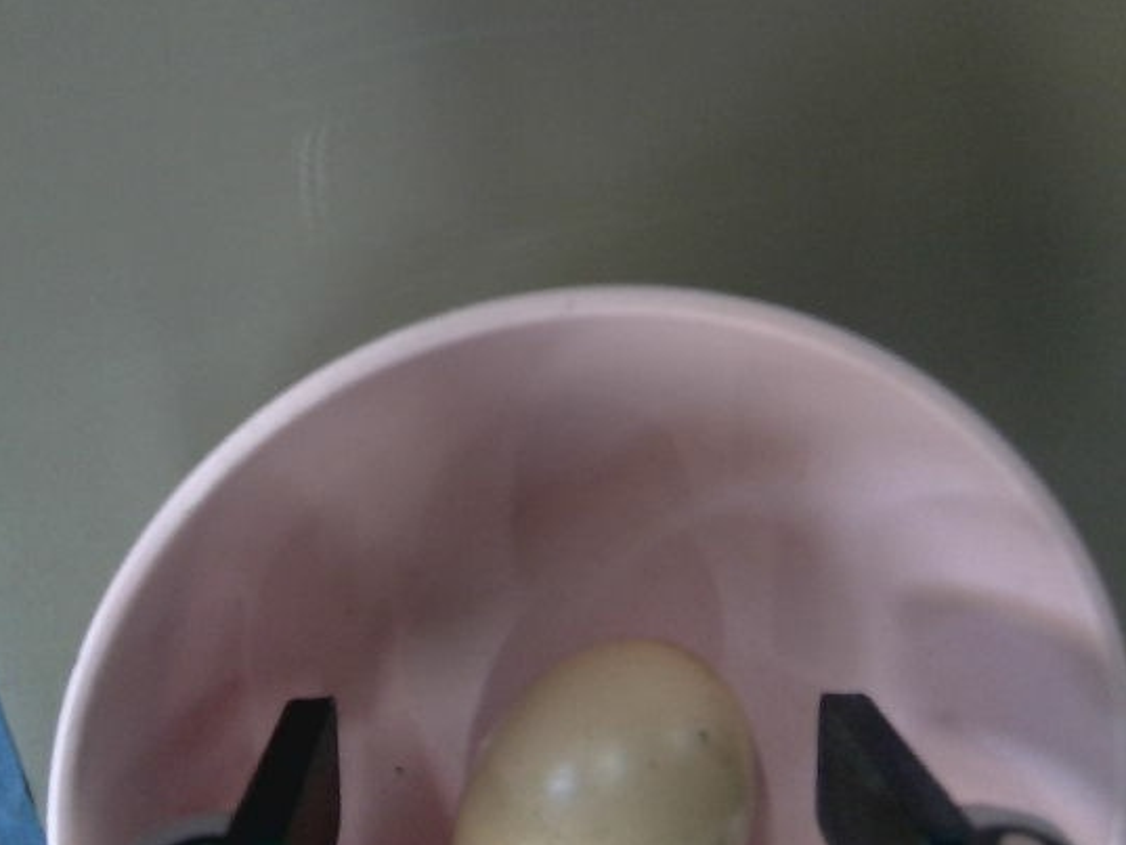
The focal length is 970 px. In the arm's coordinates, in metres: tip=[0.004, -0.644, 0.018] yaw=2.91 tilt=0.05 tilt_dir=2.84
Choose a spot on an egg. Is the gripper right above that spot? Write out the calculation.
Egg: pixel (611, 783)
Spot straight below the gripper: (573, 735)
Error right in the picture ≈ 0.003 m
Error up in the picture ≈ 0.001 m
Picture right, in the arm's axes = (cos(yaw), sin(yaw)) = (cos(2.91), sin(2.91)) = (-0.973, 0.230)
Picture up, in the arm's axes = (-sin(yaw), cos(yaw)) = (-0.230, -0.973)
Move = error right × picture right + error up × picture up = 0.003 × (-0.973, 0.230) + 0.001 × (-0.230, -0.973) = (-0.003, 0.000) m
Target = tip + move = (0.004, -0.644) + (-0.003, 0.000) = (0.001, -0.644) m
Length of the move = √((-0.003)² + 0.000²) = 0.003 m
Lined up (within 0.02 m)? 0.003 < 0.02, so yes
